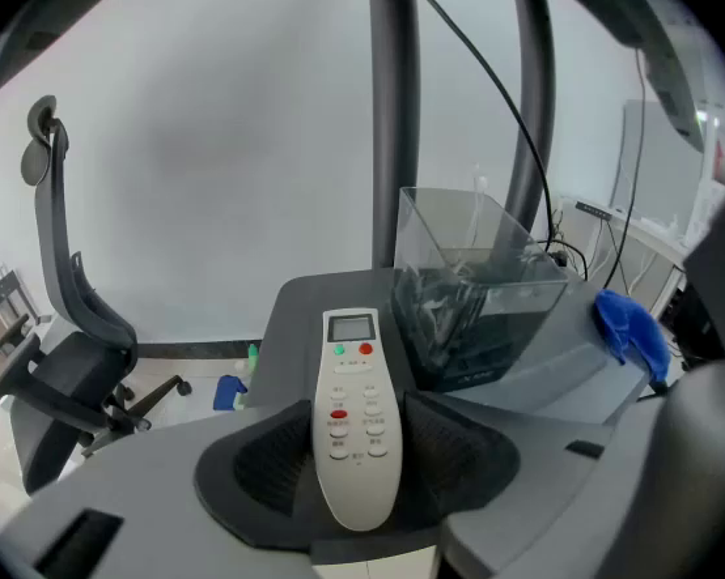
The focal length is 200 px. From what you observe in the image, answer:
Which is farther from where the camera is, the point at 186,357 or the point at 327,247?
the point at 186,357

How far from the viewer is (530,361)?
0.393ft

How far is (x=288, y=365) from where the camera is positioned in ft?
0.412

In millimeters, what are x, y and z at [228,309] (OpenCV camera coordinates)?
(-512, 71, 661)

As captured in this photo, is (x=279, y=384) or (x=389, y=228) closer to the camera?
(x=279, y=384)

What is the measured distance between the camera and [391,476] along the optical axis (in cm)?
5.7

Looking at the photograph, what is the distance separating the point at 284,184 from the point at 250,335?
600 millimetres

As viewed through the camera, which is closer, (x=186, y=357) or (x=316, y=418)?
(x=316, y=418)

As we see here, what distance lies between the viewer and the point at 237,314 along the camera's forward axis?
67.9 cm

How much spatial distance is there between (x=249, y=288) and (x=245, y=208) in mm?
272

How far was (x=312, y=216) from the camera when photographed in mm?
541

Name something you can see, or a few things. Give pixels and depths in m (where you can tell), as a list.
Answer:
- white remote control [355, 412]: 0.080 m
- clear plastic box [478, 290]
- small dark grey table [314, 303]: 0.187 m
- crumpled blue cloth [631, 331]

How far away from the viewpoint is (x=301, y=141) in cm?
43.5

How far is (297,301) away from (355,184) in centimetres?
44.2

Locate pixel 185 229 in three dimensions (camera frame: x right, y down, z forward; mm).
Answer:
(-564, -201, 489)

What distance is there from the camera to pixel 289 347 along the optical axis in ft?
0.462

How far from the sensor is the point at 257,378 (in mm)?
116

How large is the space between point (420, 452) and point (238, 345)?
892 millimetres
